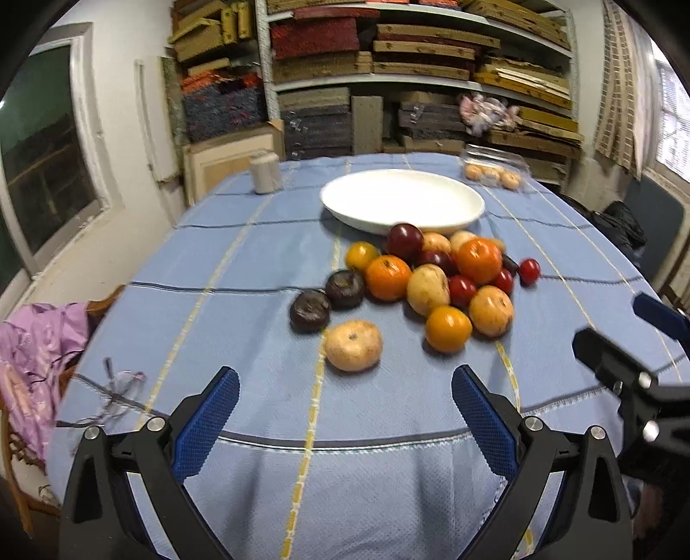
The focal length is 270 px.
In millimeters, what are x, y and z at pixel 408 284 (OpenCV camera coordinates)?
(56, -7, 235)

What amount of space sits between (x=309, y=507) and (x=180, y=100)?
1954 millimetres

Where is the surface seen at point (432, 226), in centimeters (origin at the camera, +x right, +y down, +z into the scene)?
(10.2, -7.8, 29.5)

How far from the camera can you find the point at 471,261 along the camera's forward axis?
9.19 inches

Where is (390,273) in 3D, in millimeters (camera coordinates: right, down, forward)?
(41, -18, 242)

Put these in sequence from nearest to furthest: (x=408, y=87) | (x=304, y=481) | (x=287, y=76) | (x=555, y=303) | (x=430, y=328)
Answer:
(x=304, y=481), (x=430, y=328), (x=555, y=303), (x=287, y=76), (x=408, y=87)

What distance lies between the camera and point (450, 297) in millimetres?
238

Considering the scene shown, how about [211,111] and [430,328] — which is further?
[211,111]

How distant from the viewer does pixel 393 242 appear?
0.849ft

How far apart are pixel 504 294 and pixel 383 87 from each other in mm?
1481

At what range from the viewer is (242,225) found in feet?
1.364

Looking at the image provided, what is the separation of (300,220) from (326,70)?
1.203 metres

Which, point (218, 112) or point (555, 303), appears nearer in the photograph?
point (555, 303)

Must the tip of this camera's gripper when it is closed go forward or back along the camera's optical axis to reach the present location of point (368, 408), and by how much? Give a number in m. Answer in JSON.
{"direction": "forward", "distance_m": 0.049}

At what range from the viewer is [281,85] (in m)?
1.081

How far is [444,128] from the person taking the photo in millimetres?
1199

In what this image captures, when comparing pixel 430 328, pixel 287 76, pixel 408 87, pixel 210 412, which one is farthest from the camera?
pixel 408 87

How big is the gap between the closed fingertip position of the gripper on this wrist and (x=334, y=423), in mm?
71

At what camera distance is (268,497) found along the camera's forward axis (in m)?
0.129

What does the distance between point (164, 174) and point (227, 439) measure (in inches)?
64.03

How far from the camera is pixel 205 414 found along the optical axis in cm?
7.5

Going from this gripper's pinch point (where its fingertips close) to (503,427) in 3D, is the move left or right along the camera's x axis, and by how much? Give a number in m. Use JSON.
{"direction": "right", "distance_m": 0.050}

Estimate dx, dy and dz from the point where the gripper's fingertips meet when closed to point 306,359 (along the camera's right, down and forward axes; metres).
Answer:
(-0.033, 0.020, 0.085)

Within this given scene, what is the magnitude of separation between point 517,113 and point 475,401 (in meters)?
1.682

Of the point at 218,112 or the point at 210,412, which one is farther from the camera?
the point at 218,112

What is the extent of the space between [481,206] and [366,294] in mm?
226

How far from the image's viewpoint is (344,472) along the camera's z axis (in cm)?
14.3
